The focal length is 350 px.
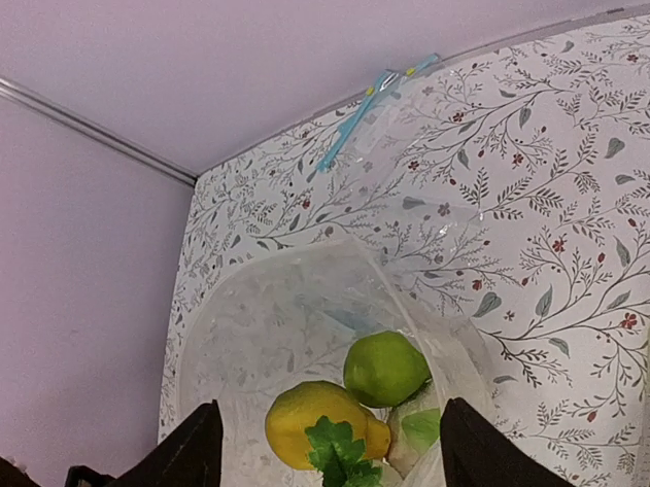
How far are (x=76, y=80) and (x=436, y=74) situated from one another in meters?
0.678

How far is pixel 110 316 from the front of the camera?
2.166 ft

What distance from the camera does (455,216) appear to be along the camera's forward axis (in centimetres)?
38.6

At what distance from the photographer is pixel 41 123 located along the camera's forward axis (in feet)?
1.885

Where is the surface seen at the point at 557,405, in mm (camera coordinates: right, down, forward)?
(217, 152, 255)

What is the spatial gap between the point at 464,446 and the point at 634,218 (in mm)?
333

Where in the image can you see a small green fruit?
(386, 368)

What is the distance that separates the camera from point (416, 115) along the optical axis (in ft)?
1.531

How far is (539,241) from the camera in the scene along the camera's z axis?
1.038 feet

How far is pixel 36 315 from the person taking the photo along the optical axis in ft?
1.725

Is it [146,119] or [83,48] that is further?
[146,119]

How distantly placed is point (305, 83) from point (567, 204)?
0.455 m

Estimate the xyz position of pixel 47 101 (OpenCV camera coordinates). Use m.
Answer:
(-0.620, -0.315, 0.571)

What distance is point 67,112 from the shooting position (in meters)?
0.609

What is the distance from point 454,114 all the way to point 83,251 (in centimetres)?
74.6

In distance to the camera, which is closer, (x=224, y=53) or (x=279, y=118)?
(x=224, y=53)

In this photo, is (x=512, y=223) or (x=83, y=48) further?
(x=83, y=48)

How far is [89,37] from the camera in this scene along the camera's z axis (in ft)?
1.455

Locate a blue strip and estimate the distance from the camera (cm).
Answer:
(372, 98), 52.9 cm

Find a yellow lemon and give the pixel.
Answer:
(313, 418)
